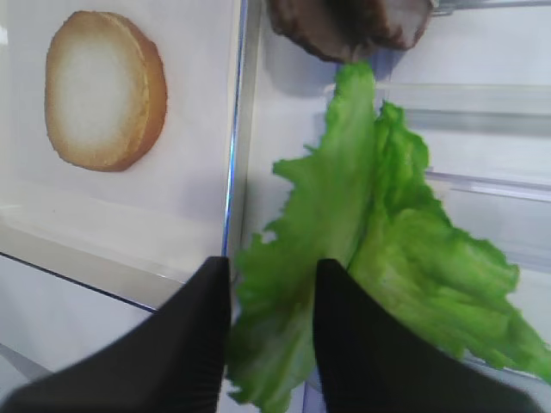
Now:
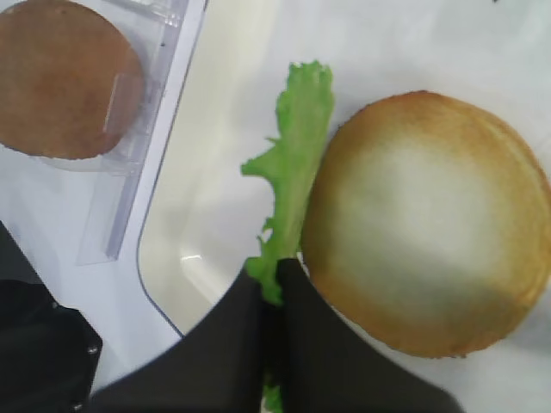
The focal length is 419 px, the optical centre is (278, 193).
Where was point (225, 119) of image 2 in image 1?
[2, 92]
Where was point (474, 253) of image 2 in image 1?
[119, 86]
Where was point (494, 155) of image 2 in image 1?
[110, 28]
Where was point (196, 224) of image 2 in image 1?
[4, 180]
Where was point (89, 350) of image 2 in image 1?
out of view
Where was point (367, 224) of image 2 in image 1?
[74, 102]
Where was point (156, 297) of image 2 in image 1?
out of view
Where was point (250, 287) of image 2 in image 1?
on the gripper
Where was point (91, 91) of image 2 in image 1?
out of view
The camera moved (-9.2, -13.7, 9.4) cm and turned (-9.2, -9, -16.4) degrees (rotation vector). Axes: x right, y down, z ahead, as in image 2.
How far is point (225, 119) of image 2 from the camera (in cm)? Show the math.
In image 1: (2, 92)
Lens distortion: small
Without the rotation = (2, 92) rotated by (9.2, 9, 16.4) degrees = (120, -36)
Shift in y = -36 - 119 = -155 px
Pixels from centre = -36 - 193 = -229 px
Depth = (focal length * move down - pixels from centre * move ahead) / shift = (419 * (-13.7) - (-229) * 9.4) / (-155) = (-5740.3 - (-2152.6)) / (-155) = -3587.7 / (-155) = 23.1 cm
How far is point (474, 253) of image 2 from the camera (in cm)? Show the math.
In image 1: (119, 86)
Lens distortion: small
Without the rotation = (119, 86) rotated by (9.2, 9, 16.4) degrees = (229, -16)
Shift in y = -16 - 253 = -269 px
Pixels from centre = -16 - 193 = -209 px
Depth = (focal length * move down - pixels from centre * move ahead) / shift = (419 * (-13.7) - (-209) * 9.4) / (-269) = (-5740.3 - (-1964.6)) / (-269) = -3775.7 / (-269) = 14.0 cm
